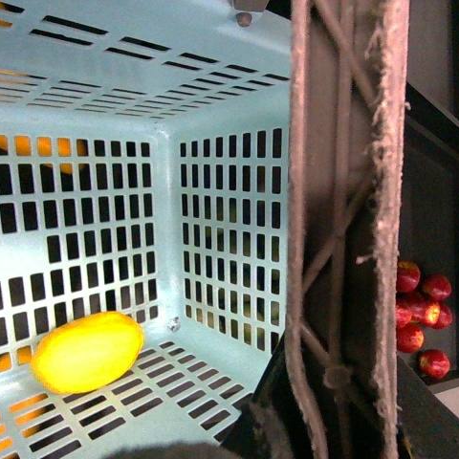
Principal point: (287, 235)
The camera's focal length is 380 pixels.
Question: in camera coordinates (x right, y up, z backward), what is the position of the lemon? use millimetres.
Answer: [-150, -90, -287]

